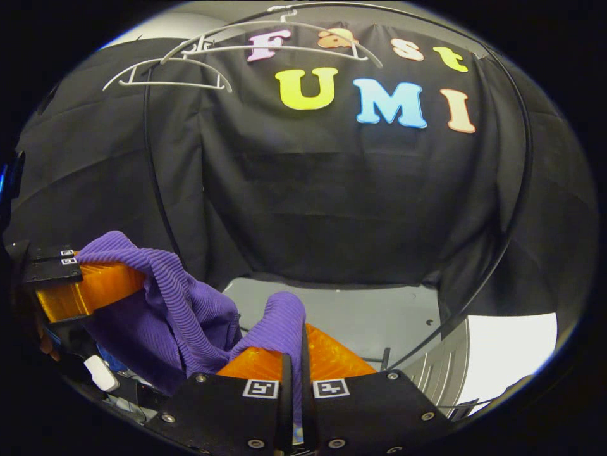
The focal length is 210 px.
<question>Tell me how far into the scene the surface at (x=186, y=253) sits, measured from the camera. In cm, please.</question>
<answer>101</answer>
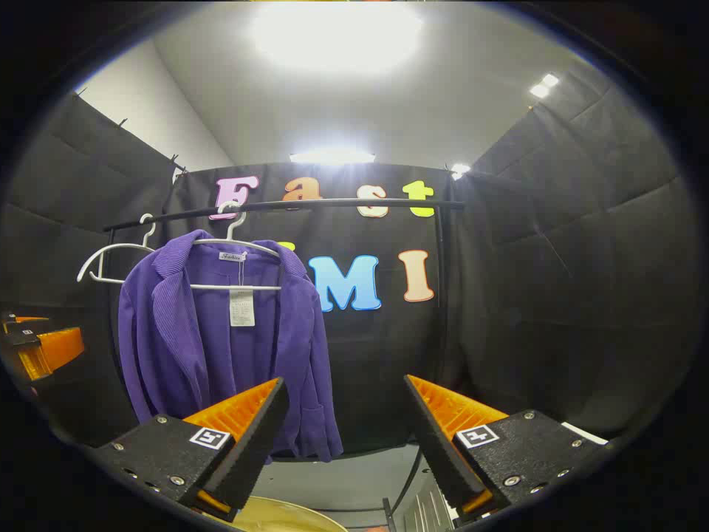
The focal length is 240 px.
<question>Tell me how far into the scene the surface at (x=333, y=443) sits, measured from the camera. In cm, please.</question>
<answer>47</answer>
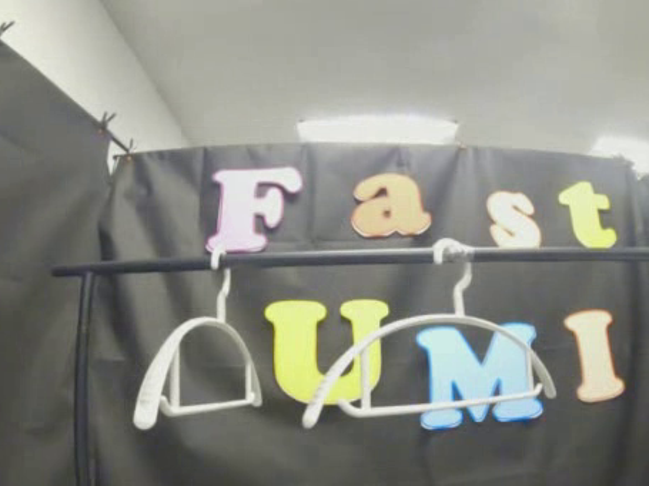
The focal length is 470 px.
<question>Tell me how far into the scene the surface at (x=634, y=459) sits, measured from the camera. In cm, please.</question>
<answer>87</answer>
